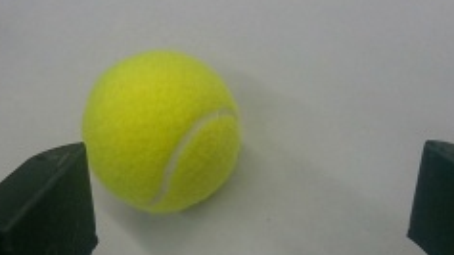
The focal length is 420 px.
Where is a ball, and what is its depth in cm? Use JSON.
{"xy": [161, 129], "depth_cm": 14.6}
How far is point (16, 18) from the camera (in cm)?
31.6
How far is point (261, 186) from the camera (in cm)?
18.9
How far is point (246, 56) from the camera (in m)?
0.23
